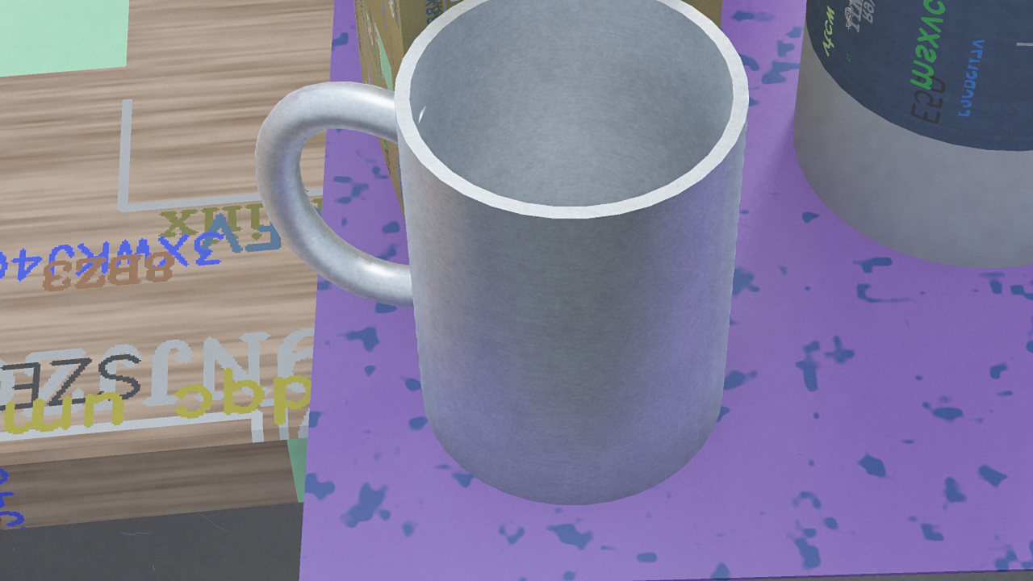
(1) Along the viewing direction, how far away is the spot at (796, 139)?
Solution: 50.7 centimetres
(2) Along the viewing direction, how far away is the spot at (1029, 313)?
Solution: 47.3 centimetres
(3) Along the viewing direction, how far away is the mug at (543, 295)?
Solution: 38.8 centimetres
(4) Along the viewing direction, how far away is the spot at (633, 257)?
Solution: 38.1 centimetres
